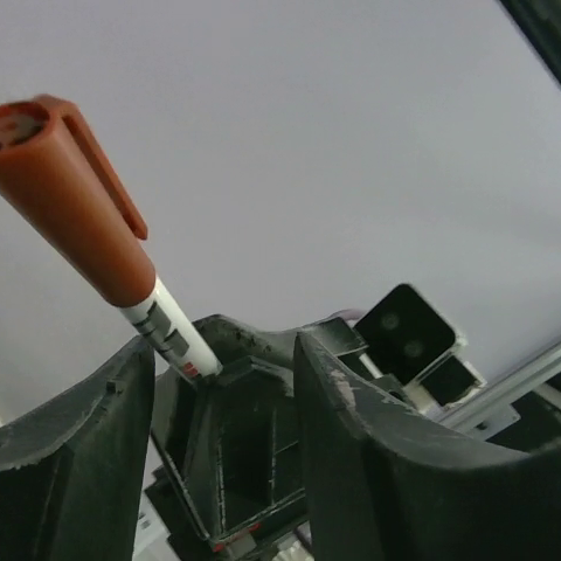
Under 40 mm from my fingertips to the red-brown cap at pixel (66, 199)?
no
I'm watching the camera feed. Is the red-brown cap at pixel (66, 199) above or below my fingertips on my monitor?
above
